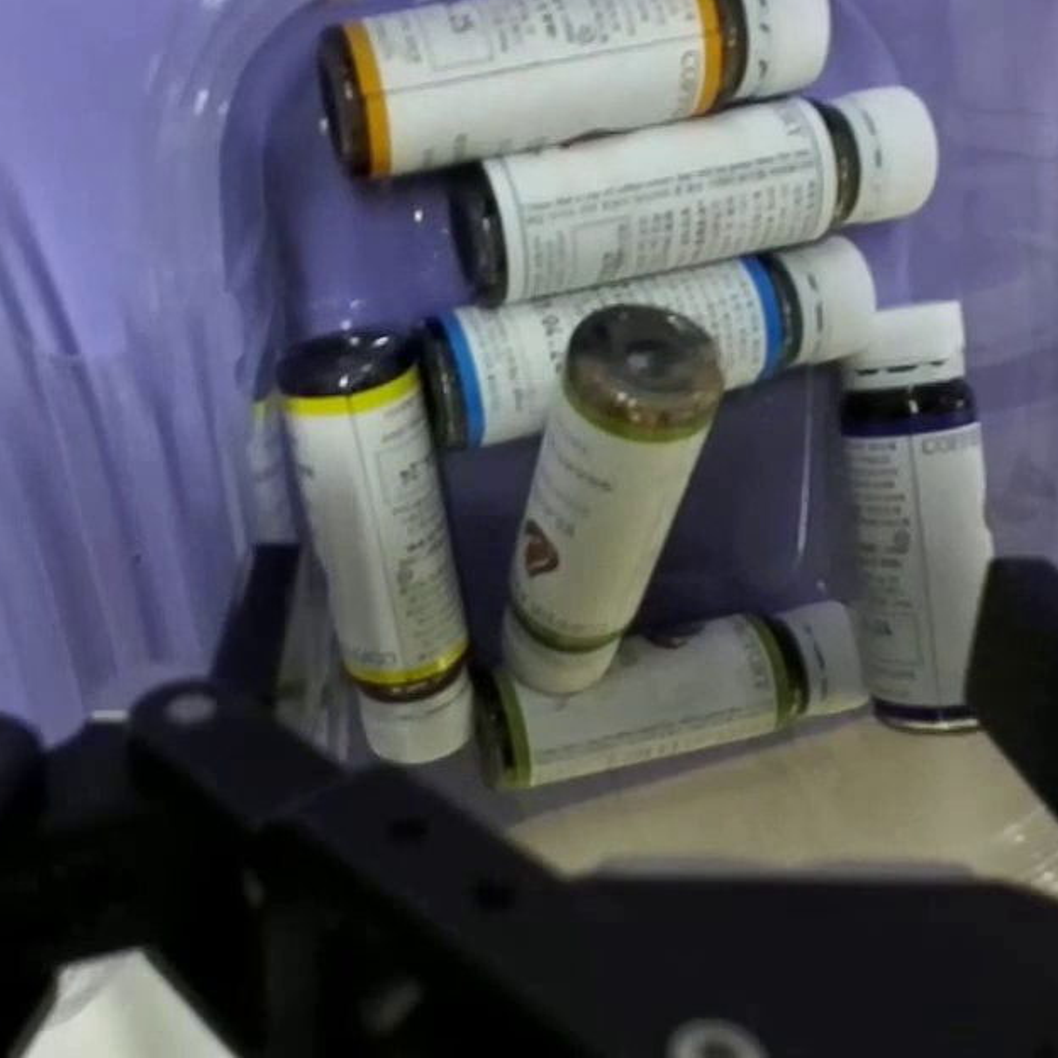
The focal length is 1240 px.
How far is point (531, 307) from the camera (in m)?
0.209
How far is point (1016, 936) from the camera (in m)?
0.090
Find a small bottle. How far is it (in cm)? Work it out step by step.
Pixel: (501, 72)
Edge pixels: (325, 107), (827, 7)
Apparent span = √((827 - 325)² + (107 - 7)²) = 512 px
Real span ≈ 8.0 cm
Distance from the camera = focal length · real span / apparent span = 1240 · 8.0 / 512 = 19.4 cm
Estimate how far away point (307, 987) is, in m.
0.099
